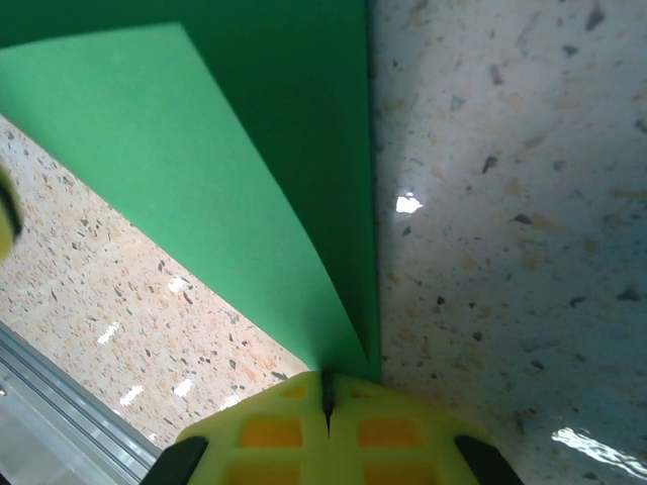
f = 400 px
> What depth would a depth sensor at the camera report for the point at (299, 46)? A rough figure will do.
5 cm
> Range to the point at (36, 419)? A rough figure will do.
30 cm
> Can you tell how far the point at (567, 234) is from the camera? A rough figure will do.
5 cm
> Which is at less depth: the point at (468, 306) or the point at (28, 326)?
the point at (468, 306)
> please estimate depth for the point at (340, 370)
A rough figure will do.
9 cm
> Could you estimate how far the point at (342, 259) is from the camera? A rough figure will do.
7 cm
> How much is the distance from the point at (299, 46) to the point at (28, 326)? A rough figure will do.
23 cm
